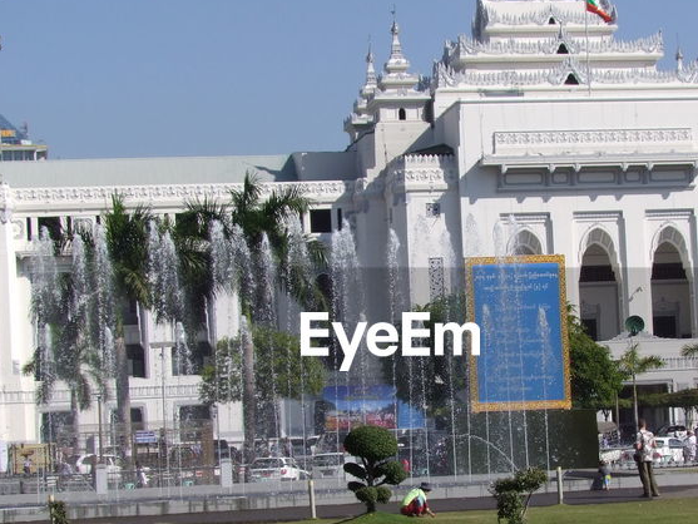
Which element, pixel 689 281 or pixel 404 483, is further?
pixel 689 281

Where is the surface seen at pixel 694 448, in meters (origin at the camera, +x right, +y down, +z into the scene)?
(10.44, 5.62, 52.69)

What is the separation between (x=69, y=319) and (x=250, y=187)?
8.57 m

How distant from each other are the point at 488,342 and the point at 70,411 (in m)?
36.8

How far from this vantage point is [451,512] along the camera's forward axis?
30.2 meters

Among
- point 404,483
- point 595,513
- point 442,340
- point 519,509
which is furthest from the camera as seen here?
point 442,340

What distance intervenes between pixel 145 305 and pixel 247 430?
1264 centimetres

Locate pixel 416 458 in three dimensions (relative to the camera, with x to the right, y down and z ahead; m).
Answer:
(1.58, 4.59, 41.30)

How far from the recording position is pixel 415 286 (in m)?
75.0

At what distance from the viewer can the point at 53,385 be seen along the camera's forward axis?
69.8 meters

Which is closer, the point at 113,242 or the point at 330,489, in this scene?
the point at 330,489

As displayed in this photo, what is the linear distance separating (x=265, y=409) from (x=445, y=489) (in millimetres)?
21670

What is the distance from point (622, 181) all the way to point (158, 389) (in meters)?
22.3

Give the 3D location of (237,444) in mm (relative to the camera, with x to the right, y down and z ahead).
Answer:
(-3941, 6475, 63061)

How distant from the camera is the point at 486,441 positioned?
40.9m

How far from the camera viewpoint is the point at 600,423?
2642 inches

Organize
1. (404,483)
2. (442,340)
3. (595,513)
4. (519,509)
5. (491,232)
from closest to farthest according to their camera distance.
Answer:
(519,509) → (595,513) → (404,483) → (442,340) → (491,232)

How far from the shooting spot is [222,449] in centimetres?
5628

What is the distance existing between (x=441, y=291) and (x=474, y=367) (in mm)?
28556

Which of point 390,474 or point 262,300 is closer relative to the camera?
point 390,474

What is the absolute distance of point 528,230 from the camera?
3058 inches

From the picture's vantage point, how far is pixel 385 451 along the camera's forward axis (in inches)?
1107

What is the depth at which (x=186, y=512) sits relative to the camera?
116ft
